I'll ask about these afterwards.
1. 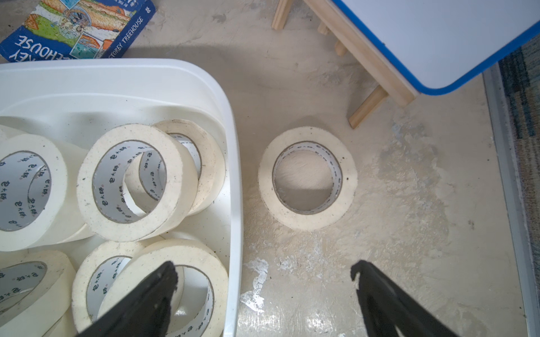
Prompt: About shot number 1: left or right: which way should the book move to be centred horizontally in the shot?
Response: Right

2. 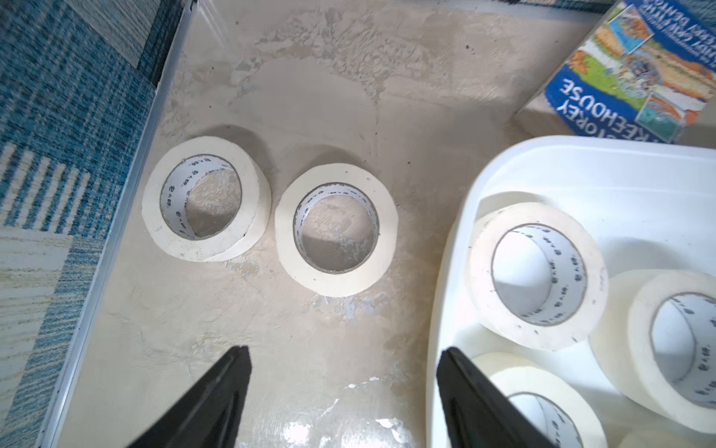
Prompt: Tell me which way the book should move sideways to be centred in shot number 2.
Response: Left

